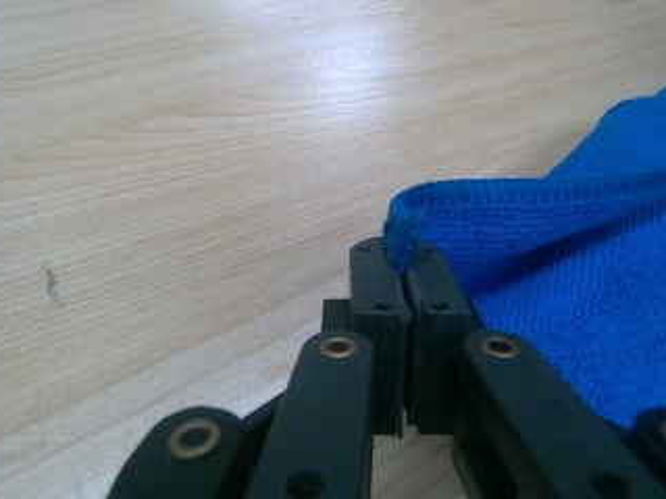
If you measured from the camera, would the surface at <271, 146> or the crumpled blue microfibre cloth at <633, 271> be closer? Reply in plain English.
I'd say the crumpled blue microfibre cloth at <633, 271>.

Estimate the distance from the camera to the surface at <69, 385>. (Unit: mm) Reply in plain English.
The camera is 130 mm from the surface at <69, 385>.

Say whether the surface at <250, 136> sits closer to the lens than the surface at <15, 416> does. (yes/no)
no

Looking at this photo, is the surface at <652, 246> farther from the camera than the surface at <171, 215>? (yes/no)
no

